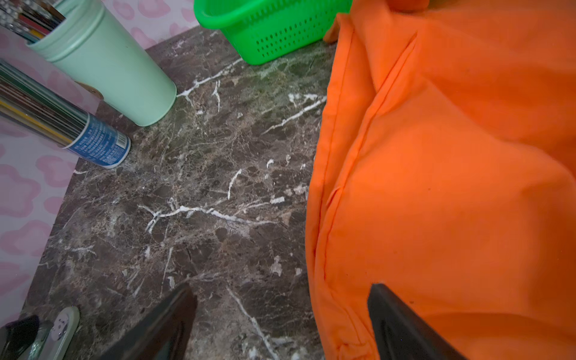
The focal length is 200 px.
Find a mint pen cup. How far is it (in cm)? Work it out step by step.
Location: (91, 48)
Edge pixels: (92, 86), (129, 34)
Apparent span = sqrt((129 - 92)**2 + (86 - 34)**2) = 64 px
True span ~ 9.3 cm
Distance from the camera = focal length * true span / apparent span = 200 * 9.3 / 64 = 29.1 cm
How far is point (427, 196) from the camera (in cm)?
17.4
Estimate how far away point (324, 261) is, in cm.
18.0
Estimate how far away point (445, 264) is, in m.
0.159
